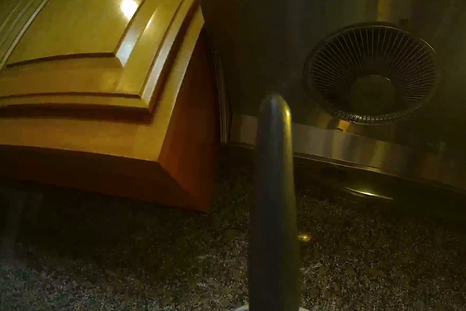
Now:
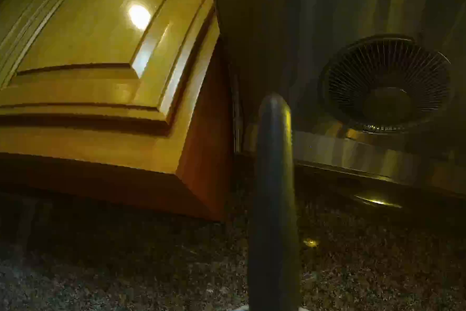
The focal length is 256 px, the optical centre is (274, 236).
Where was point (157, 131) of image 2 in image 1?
[139, 119]
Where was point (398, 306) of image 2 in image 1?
[385, 297]
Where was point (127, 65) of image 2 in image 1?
[111, 55]
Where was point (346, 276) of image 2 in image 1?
[333, 267]
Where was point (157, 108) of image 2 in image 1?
[139, 96]
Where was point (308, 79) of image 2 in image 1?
[293, 68]
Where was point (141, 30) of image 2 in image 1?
[126, 20]
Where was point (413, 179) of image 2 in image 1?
[400, 170]
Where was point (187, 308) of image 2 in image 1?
[175, 299]
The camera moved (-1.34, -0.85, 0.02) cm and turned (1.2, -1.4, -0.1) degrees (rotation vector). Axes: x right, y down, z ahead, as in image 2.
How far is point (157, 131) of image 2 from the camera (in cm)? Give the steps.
In image 1: (139, 119)
Lens distortion: too large to triangulate
Depth ≈ 30.9 cm
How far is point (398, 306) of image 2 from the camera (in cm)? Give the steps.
In image 1: (385, 297)
Lens distortion: too large to triangulate
Depth ≈ 54.9 cm
